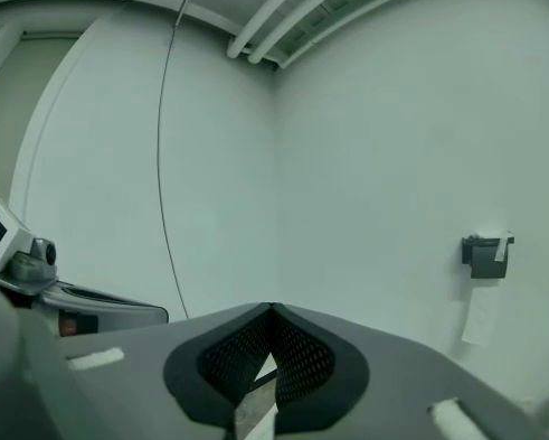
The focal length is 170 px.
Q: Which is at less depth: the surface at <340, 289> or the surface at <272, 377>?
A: the surface at <340, 289>
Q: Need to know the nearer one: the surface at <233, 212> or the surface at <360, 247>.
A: the surface at <360, 247>
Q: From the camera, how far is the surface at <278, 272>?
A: 1.163 meters
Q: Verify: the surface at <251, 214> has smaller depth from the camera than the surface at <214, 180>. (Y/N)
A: N
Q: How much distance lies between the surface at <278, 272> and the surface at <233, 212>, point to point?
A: 0.535 meters
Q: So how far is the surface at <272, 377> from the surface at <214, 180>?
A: 1.446 meters
